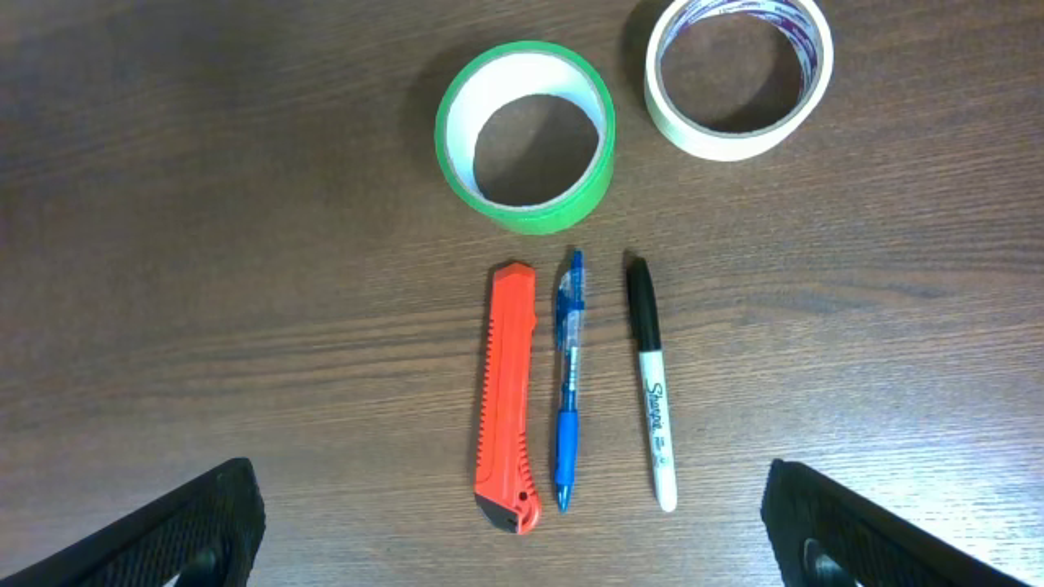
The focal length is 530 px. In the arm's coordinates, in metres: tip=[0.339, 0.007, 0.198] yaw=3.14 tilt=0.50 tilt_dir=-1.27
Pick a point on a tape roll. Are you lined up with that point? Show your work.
Tape roll: pixel (527, 67)
Spot straight below the gripper: (578, 373)
Offset right in the image ~ -0.024 m
Offset up in the image ~ 0.161 m
Image right, in the arm's axes = (cos(yaw), sin(yaw)) = (cos(3.14), sin(3.14)) = (-1.000, 0.002)
Image up, in the arm's axes = (-sin(yaw), cos(yaw)) = (-0.002, -1.000)
Move = offset right * image right + offset up * image up = -0.024 * (-1.000, 0.002) + 0.161 * (-0.002, -1.000) = (0.024, -0.161) m
Target = tip + move = (0.339, 0.007) + (0.024, -0.161) = (0.363, -0.154) m
Length of the move = sqrt(0.024**2 + (-0.161)**2) = 0.163 m
Lined up (within 0.02 m)? 0.163 >= 0.02, so no
